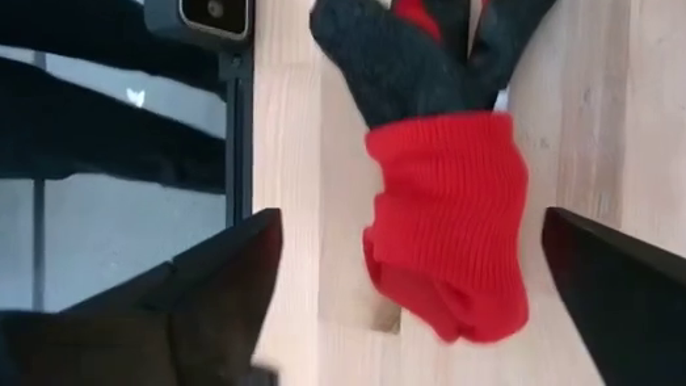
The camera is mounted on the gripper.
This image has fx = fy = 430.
Suppose you drive the end effector forward by 2.7 inches. Would you still come up short of the red-and-black gloves at <446, 202>? no
how much do we shift the wrist sideways to center the fingers on the red-and-black gloves at <446, 202>
(in inches) Probably 0.6 inches to the right.
